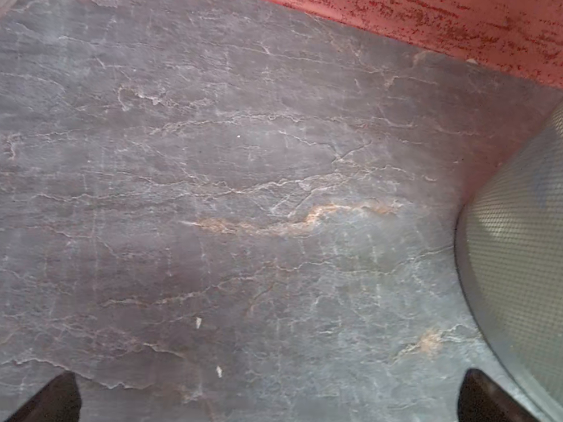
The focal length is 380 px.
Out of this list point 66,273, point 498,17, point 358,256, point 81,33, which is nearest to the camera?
point 66,273

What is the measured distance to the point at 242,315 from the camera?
25.0 centimetres

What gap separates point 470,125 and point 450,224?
0.452 feet

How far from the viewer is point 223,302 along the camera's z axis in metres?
0.251

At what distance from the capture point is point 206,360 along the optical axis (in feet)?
0.761

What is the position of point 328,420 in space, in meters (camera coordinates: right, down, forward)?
(0.026, 0.111, 0.233)

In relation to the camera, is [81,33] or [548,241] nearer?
[548,241]

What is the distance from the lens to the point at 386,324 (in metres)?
0.273

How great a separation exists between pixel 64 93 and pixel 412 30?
1.369ft

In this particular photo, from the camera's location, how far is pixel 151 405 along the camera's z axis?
0.701ft

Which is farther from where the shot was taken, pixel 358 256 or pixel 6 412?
pixel 358 256

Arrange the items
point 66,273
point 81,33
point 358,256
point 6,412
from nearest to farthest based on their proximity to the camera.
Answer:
point 6,412 < point 66,273 < point 358,256 < point 81,33

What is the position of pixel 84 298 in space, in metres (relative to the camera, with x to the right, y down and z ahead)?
(-0.118, 0.048, 0.231)

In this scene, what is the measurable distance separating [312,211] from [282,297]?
0.236 ft

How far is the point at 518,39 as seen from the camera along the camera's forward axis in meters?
0.483

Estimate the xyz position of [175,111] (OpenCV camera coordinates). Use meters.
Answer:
(-0.092, -0.081, 0.321)

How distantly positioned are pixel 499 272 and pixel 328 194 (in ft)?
0.427

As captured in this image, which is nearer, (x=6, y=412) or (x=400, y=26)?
(x=6, y=412)

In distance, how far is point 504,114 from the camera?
17.33 inches

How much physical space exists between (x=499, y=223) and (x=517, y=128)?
0.209 meters

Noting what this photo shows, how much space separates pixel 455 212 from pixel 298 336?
7.27 inches

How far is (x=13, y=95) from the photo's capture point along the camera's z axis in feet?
0.951

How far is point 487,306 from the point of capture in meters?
0.281
